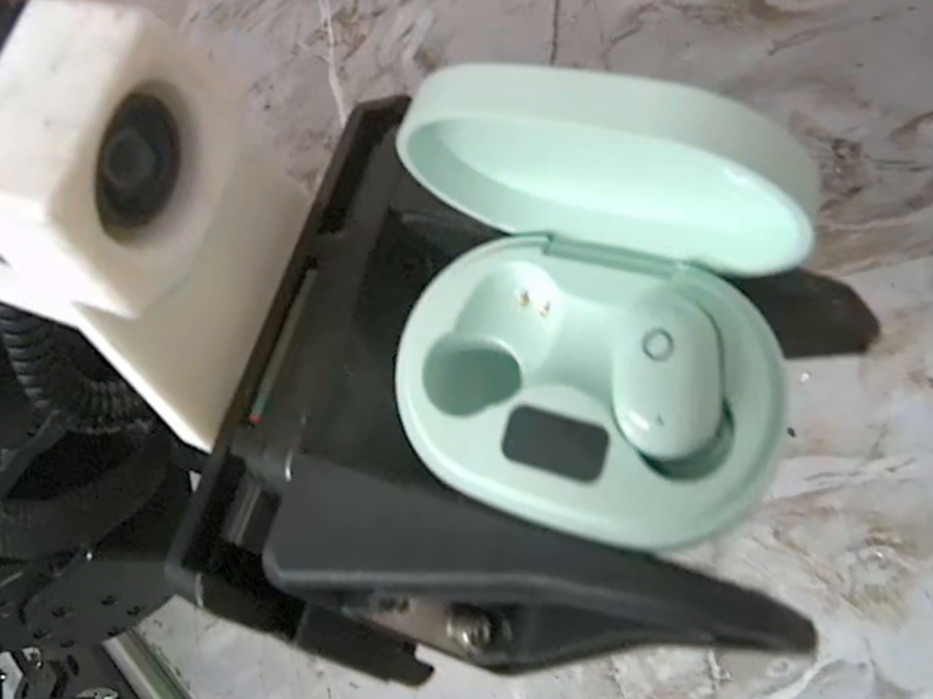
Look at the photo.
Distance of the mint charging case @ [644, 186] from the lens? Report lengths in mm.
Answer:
130 mm from the camera.
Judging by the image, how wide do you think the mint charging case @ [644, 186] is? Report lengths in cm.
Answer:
Around 5.3 cm, I'd say.
